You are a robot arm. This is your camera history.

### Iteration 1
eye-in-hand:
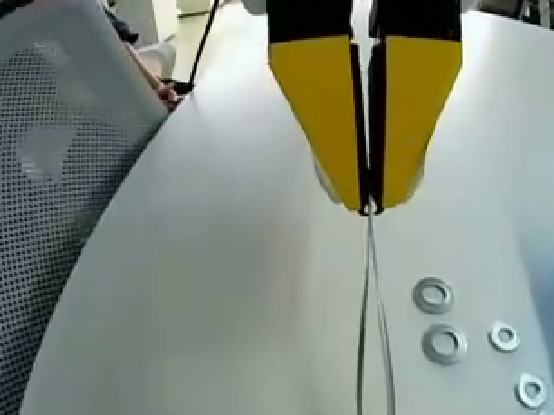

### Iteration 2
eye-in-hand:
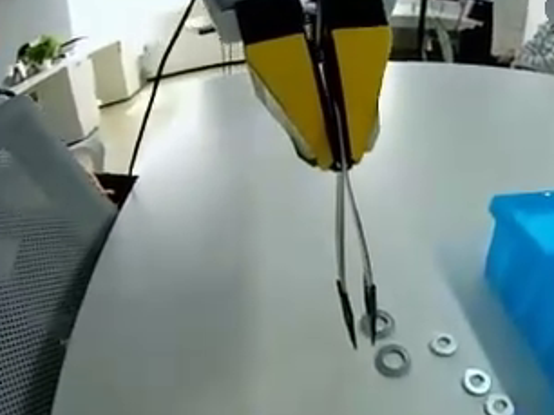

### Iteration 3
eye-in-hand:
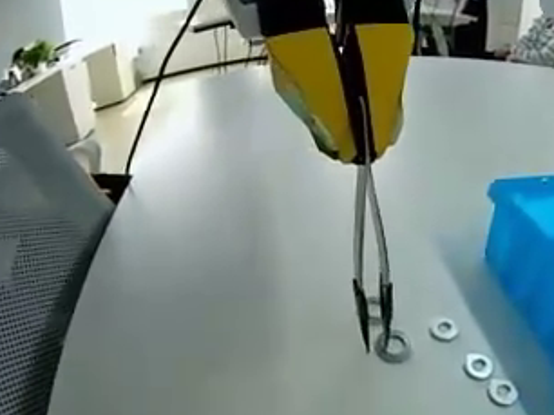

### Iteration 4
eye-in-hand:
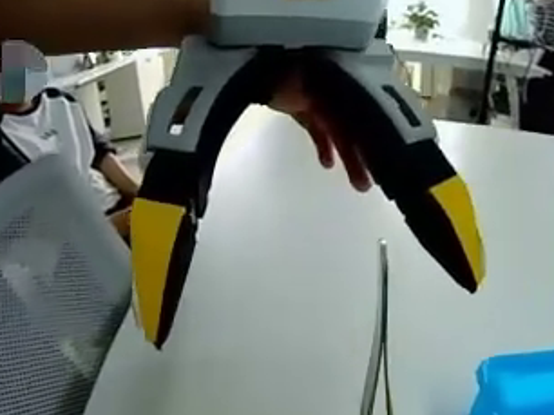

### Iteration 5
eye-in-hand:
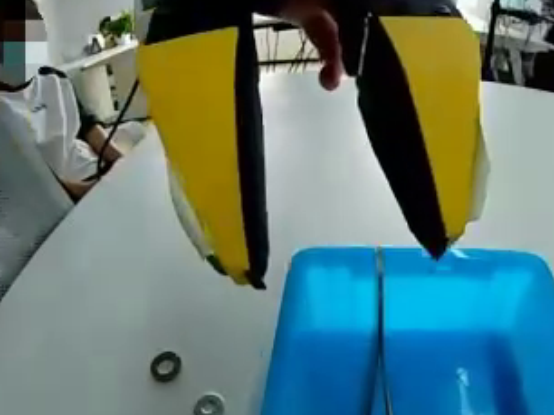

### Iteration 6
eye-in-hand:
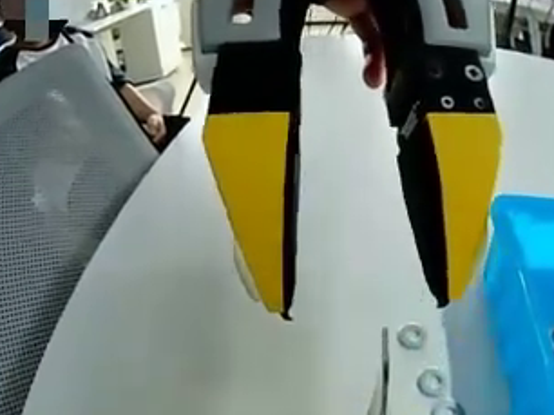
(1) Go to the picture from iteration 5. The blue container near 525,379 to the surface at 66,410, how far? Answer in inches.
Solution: approx. 9.6 inches
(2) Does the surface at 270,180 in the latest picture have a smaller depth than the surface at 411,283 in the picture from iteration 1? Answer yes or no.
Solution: yes
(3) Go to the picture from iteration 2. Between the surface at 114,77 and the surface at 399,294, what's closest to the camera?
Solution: the surface at 399,294
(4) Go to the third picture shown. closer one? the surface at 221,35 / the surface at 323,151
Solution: the surface at 323,151
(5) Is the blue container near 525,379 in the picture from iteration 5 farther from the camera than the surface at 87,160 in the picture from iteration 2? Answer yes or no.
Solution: no
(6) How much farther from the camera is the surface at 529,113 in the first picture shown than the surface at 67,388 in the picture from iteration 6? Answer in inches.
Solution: 4.0 inches
